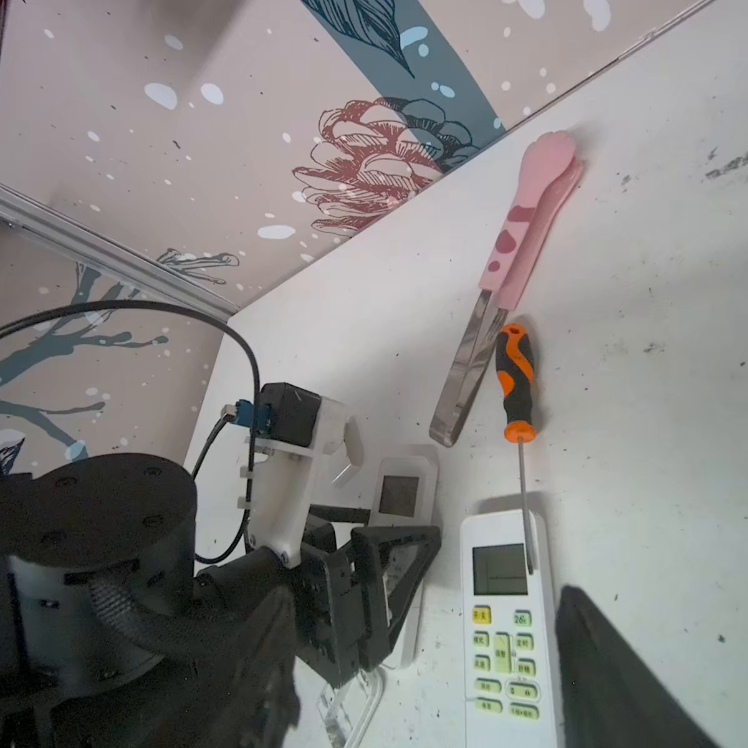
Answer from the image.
[INFO] TCP correction for the white remote control seen at (514, 697): 4.6 centimeters right and 15.0 centimeters down
[INFO] L/R of the screwdriver seen at (514, 351) w.r.t. gripper: right
[INFO] distance camera to the screwdriver seen at (514, 351): 28.4 centimeters
[INFO] forward end effector travel left to the white remote control seen at (514, 697): 5.8 centimeters
